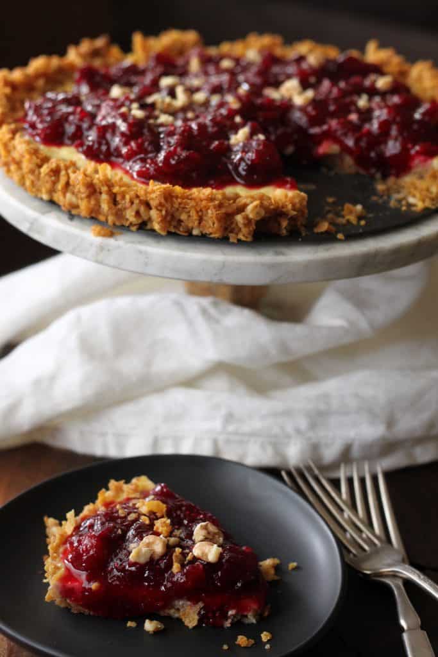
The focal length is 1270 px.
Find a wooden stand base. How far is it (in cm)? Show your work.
Pixel: (229, 292)
Edges: (186, 287), (264, 296)
Span in pixels = √((264 − 186)² + (296 − 287)²) = 79 px
Real span ≈ 5.3 cm
Depth = focal length × real span / span in pixels = 1270 × 5.3 / 79 = 85.2 cm
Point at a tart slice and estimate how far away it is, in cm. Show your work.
Pixel: (153, 559)
Edges: (49, 539), (265, 582)
Span in pixels = √((265 − 49)² + (582 − 539)²) = 220 px
Real span ≈ 10.7 cm
Depth = focal length × real span / span in pixels = 1270 × 10.7 / 220 = 61.8 cm
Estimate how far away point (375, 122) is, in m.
0.853
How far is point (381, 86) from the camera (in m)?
0.908
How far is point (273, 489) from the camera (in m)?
0.681
